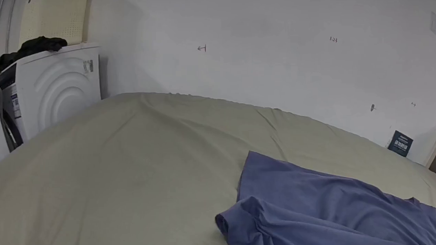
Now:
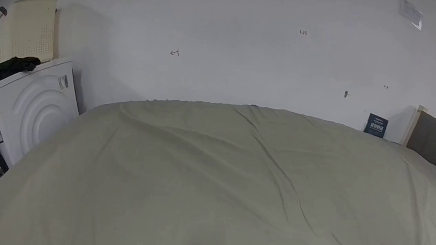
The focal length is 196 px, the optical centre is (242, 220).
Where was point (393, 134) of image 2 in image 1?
[417, 155]
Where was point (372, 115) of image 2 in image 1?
[397, 133]
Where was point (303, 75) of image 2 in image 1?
[330, 84]
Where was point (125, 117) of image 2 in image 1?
[144, 106]
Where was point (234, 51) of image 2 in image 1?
[261, 53]
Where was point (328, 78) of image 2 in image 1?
[356, 89]
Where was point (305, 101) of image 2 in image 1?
[330, 111]
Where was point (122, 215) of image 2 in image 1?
[115, 201]
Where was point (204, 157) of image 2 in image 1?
[215, 152]
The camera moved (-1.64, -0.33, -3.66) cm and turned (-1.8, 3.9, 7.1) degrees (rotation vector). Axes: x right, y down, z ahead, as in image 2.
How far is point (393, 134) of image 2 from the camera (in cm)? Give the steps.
Match in image 1: (417, 155)
Lens distortion: too large to triangulate
Estimated depth ≈ 104.4 cm
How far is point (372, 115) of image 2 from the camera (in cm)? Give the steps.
Match in image 1: (397, 133)
Lens distortion: too large to triangulate
Estimated depth ≈ 97.2 cm
